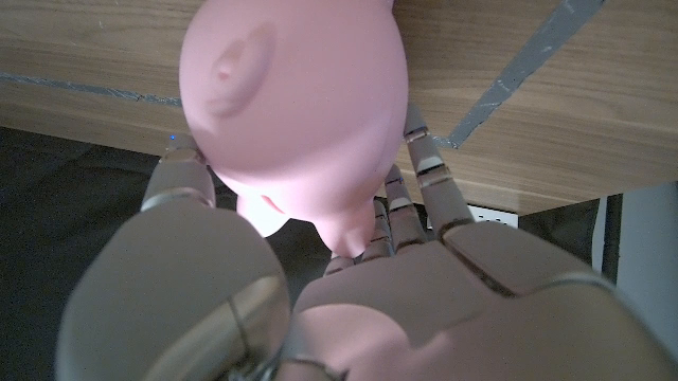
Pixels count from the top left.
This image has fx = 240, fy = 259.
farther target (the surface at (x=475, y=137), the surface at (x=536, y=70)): surface at (x=475, y=137)
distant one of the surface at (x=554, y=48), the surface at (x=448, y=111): surface at (x=448, y=111)
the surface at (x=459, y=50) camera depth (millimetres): 126
